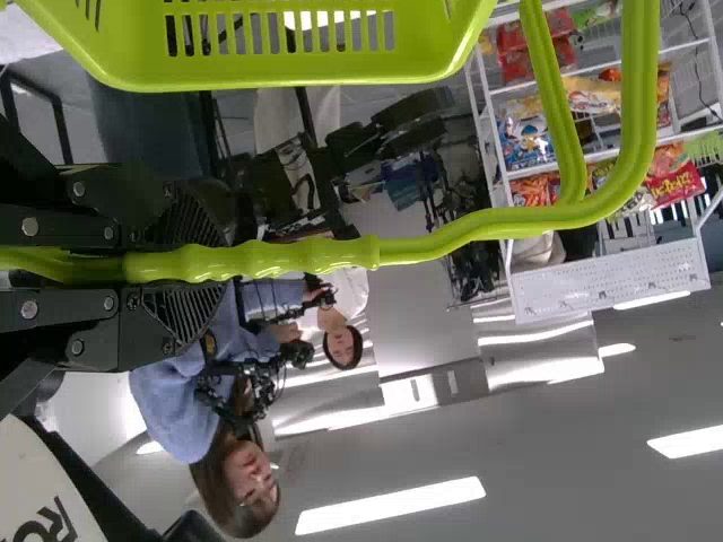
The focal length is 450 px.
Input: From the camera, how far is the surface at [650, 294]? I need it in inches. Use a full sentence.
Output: The surface at [650, 294] lies at roughly 63.8 inches from the camera.
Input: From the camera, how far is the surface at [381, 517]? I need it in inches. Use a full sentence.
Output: The surface at [381, 517] lies at roughly 108.2 inches from the camera.
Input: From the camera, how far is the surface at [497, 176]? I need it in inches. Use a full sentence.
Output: The surface at [497, 176] lies at roughly 63.9 inches from the camera.
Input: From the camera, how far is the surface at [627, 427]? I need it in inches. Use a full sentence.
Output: The surface at [627, 427] lies at roughly 131.7 inches from the camera.
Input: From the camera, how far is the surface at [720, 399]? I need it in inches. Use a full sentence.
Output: The surface at [720, 399] lies at roughly 137.1 inches from the camera.
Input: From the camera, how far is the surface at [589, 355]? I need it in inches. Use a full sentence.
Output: The surface at [589, 355] lies at roughly 147.7 inches from the camera.
